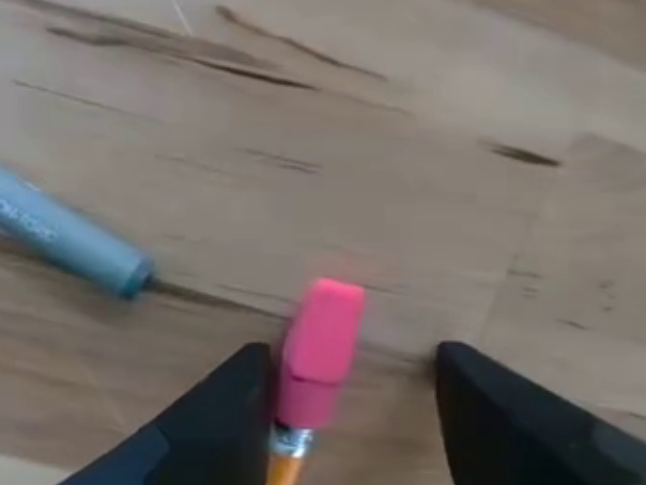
What does the red eraser measure lengthwise? Round it. Write numbers in words.

One inch

